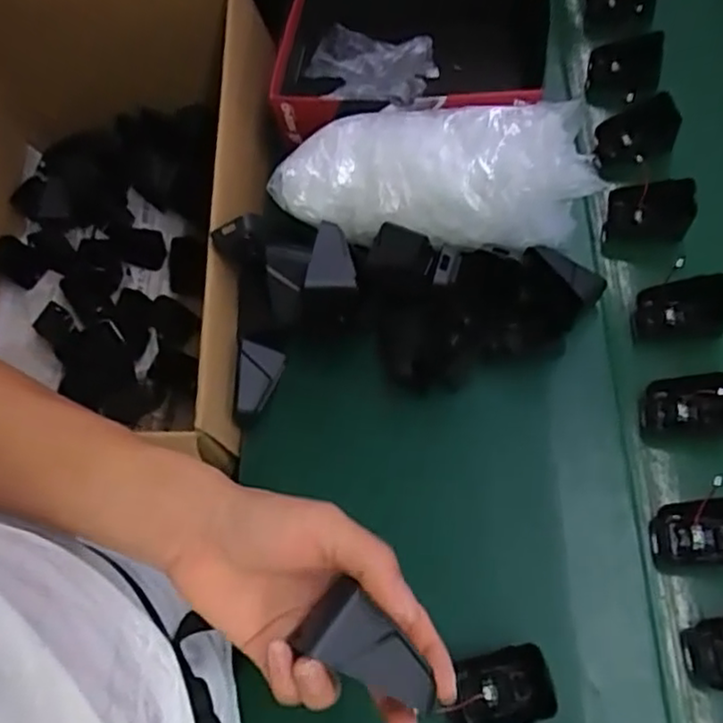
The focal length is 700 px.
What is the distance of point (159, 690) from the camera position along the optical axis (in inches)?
13.23

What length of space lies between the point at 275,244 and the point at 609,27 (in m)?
0.441

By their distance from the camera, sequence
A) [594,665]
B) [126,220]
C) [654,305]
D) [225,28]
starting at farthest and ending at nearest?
[126,220] → [225,28] → [654,305] → [594,665]

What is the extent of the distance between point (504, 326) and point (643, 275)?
5.21 inches

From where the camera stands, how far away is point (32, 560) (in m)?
0.321

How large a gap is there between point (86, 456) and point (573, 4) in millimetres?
744

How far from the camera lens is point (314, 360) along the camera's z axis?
57.3cm

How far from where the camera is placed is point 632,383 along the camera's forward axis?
0.554m

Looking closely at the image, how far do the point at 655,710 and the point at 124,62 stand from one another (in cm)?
84.5

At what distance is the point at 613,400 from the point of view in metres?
0.551

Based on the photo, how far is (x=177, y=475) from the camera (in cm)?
33.3

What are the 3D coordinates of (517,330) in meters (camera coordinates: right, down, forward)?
(0.129, -0.025, 0.582)

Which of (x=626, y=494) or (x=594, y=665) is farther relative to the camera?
(x=626, y=494)

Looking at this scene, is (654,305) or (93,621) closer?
(93,621)

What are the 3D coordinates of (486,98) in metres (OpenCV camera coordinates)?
(0.101, -0.211, 0.565)

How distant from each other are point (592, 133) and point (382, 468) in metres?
0.383

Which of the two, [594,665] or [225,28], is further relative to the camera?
[225,28]

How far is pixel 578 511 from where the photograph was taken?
20.34 inches

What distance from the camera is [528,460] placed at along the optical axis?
0.538 m

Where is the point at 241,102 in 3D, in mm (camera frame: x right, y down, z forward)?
(-130, -281, 761)

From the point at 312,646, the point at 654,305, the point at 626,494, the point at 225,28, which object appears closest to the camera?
the point at 312,646

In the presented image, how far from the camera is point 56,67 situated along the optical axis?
87.5 centimetres

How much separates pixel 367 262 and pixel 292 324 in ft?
0.266
